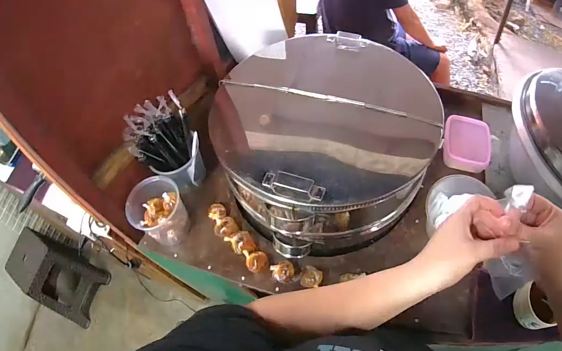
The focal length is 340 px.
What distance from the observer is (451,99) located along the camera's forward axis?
2.565 ft

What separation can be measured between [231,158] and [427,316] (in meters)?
0.652

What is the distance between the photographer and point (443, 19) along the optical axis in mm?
2868

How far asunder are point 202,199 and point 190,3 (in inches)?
17.26

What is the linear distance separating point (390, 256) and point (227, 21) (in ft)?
2.096

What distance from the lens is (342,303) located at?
0.344 m

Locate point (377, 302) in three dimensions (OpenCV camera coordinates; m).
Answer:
(0.098, 0.134, 0.325)

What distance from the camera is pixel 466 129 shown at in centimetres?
68.0

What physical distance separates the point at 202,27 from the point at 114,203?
0.440 m

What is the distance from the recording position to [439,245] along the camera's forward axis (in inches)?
12.94

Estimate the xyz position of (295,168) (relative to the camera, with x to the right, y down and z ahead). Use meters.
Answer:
(0.020, -0.010, 0.485)

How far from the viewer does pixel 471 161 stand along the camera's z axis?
0.650 metres

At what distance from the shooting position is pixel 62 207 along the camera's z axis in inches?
33.53

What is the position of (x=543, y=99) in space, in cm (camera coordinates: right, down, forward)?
(52.5, -15.4, 51.3)

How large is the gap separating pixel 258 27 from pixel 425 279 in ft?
2.082

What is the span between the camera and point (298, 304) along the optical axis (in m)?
0.362

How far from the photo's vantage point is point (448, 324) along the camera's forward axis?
0.521 meters
